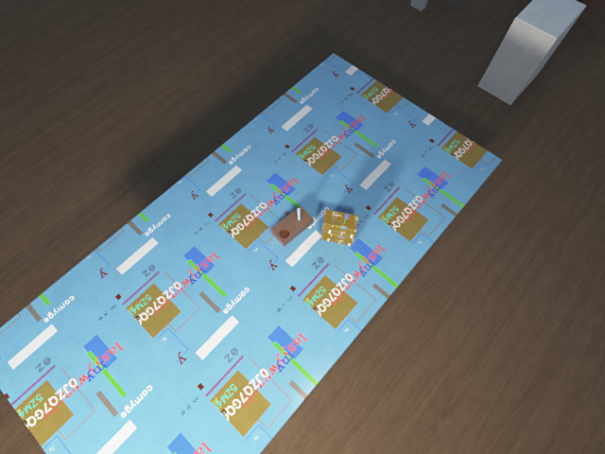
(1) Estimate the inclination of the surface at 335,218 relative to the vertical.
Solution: 90°
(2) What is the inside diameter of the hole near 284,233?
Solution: 3.1 centimetres
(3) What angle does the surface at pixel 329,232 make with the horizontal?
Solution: 90°
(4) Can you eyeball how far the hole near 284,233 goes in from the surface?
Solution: 2.9 centimetres
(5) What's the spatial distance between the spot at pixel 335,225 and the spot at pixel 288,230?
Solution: 16.3 centimetres
